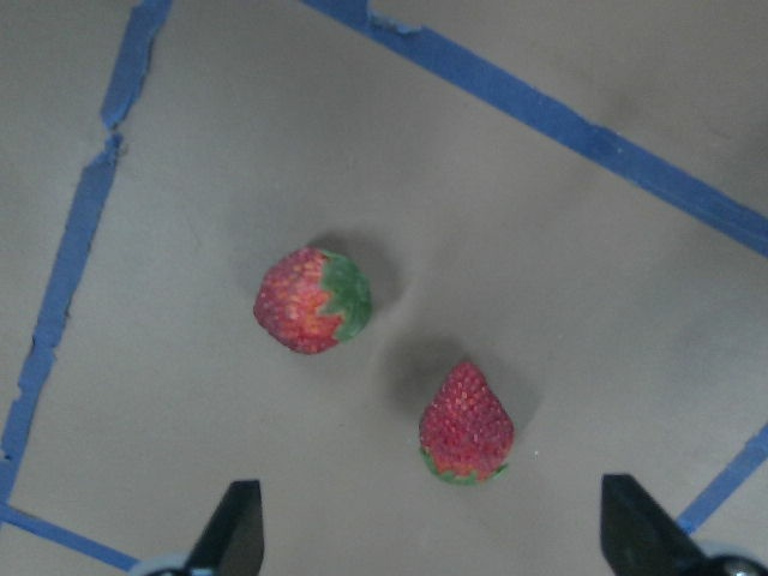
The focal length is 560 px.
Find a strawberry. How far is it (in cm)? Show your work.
Position in the image: (468, 431)
Edge pixels: (438, 391), (490, 476)
Apparent span = sqrt((490 - 438)**2 + (476 - 391)**2) = 100 px
Actual span ~ 3.1 cm
Distance from the camera = focal length * actual span / apparent span = 560 * 3.1 / 100 = 17.4 cm
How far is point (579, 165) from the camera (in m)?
0.165
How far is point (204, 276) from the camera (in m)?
0.186
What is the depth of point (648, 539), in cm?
11.9
